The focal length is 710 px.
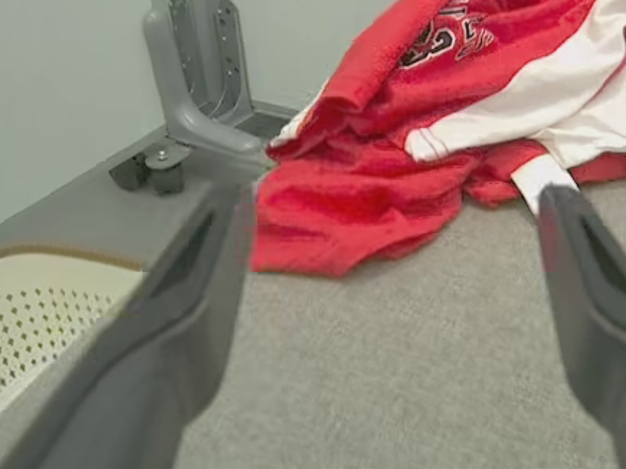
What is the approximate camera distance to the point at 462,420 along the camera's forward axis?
25.0cm

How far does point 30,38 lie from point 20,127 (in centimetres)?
10.4

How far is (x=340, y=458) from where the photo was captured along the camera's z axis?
248mm

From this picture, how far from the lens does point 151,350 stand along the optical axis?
0.253 feet

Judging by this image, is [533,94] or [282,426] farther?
[533,94]

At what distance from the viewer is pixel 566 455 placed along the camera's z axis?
234 millimetres

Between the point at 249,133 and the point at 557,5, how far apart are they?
0.772 metres

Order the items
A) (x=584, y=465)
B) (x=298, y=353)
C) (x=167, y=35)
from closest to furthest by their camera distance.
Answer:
(x=584, y=465)
(x=298, y=353)
(x=167, y=35)

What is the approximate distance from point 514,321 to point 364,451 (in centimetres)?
8.0

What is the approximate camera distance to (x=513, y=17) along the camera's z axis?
1.155 feet

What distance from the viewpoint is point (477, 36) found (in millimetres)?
345

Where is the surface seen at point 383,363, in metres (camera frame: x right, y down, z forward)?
(0.028, 0.049, 0.274)

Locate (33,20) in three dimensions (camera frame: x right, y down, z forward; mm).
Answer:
(-318, -246, 809)

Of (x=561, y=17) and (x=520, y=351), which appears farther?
(x=561, y=17)

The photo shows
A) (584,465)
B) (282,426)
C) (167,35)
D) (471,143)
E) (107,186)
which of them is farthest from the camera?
(107,186)

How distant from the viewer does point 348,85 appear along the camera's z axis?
0.330 m

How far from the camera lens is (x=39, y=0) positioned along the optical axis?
806mm

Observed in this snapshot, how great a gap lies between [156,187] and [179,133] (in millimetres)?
86

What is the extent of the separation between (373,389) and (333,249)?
6.9cm

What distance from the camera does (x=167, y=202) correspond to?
1.016 metres

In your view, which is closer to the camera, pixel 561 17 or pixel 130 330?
pixel 130 330

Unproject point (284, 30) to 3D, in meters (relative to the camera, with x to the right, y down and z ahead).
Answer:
(-0.041, -0.297, 1.001)

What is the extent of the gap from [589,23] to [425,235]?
14.3 cm
